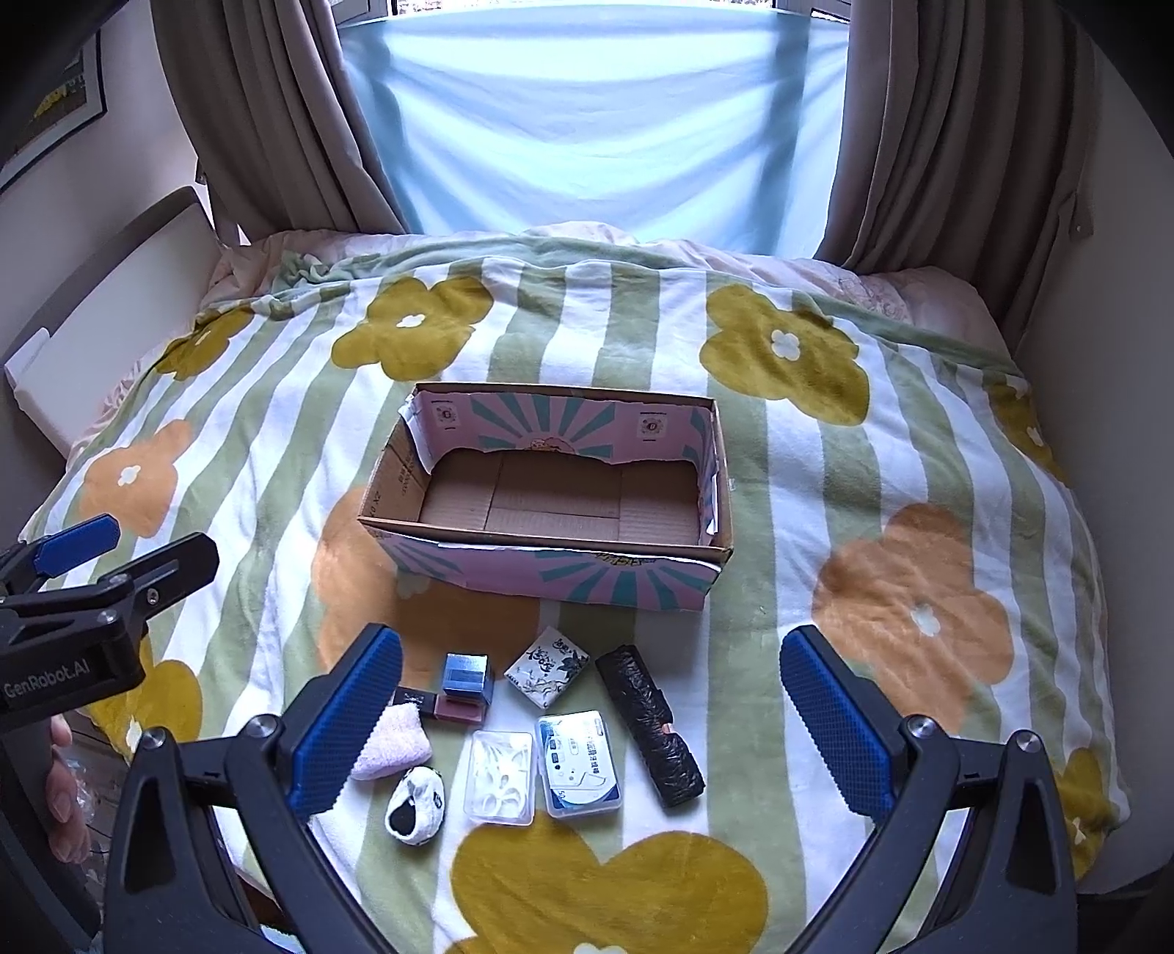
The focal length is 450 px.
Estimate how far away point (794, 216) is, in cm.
82.1
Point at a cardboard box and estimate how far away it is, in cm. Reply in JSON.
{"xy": [580, 494], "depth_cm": 47.7}
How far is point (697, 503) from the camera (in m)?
0.463
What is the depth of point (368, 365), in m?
0.571
